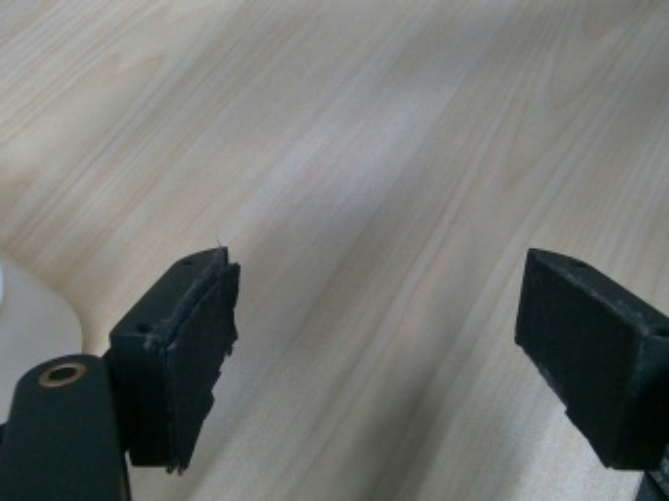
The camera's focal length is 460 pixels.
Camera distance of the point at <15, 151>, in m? 0.198
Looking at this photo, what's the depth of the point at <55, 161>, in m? 0.194
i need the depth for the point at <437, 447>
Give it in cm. 13.5
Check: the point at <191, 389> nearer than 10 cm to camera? Yes.
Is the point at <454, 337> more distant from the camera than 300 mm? No.
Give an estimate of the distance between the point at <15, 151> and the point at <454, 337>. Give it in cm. 20.0
